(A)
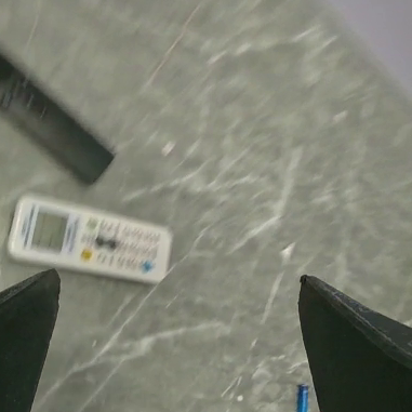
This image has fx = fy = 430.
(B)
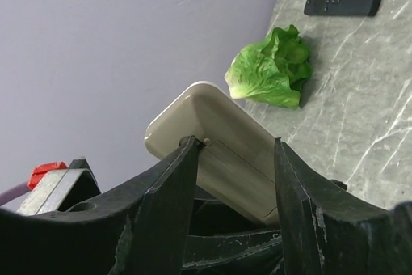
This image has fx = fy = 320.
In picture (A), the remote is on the left.
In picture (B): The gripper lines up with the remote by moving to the right.
